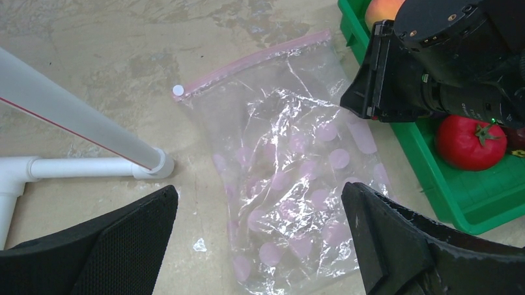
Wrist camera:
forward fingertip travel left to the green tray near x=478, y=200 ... 115 millimeters
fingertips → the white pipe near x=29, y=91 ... 146 millimeters
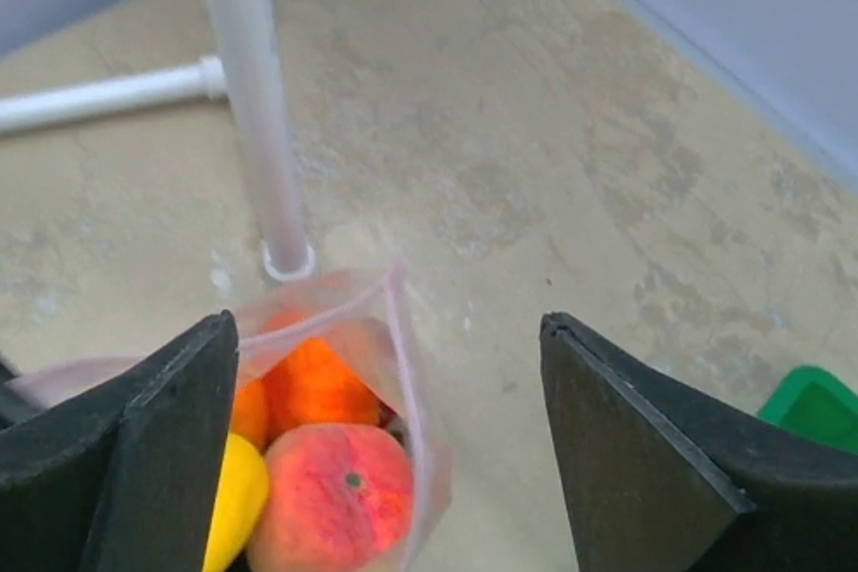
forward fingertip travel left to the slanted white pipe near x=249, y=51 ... 175 millimeters
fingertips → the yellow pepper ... 185 millimeters
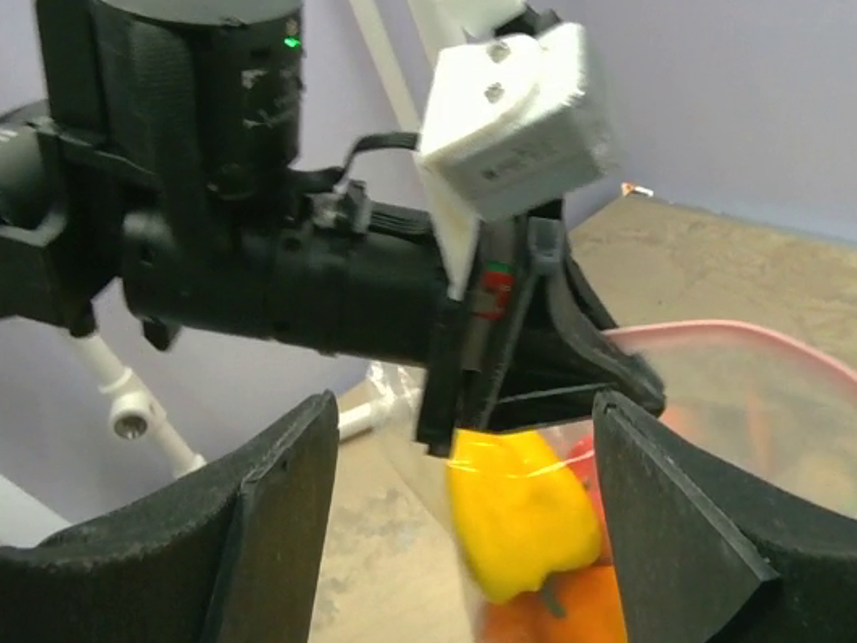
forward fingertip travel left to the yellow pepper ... 57 millimeters
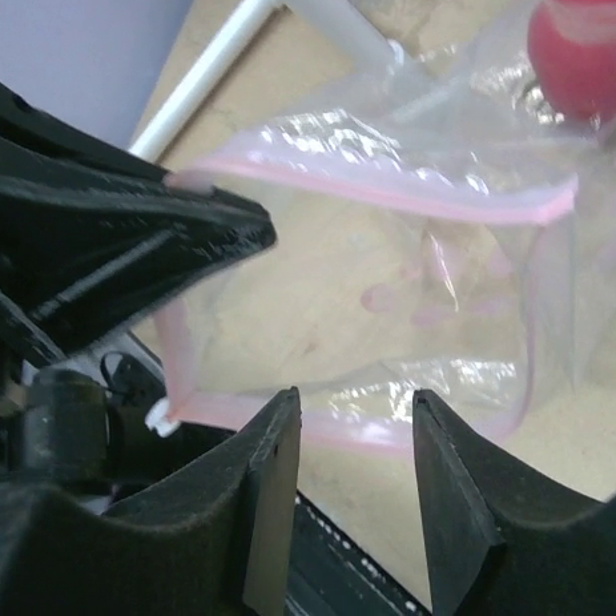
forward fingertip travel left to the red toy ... 207 millimeters
